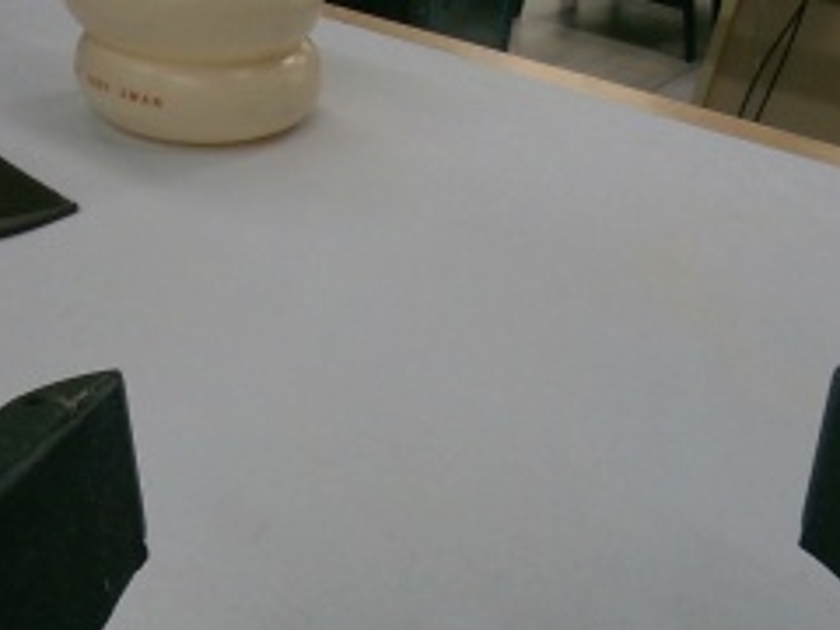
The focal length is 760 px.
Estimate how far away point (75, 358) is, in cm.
20.3
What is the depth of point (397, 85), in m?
0.392
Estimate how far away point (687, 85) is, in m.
2.760
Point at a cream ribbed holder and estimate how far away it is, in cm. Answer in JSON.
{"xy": [194, 68], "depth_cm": 29.1}
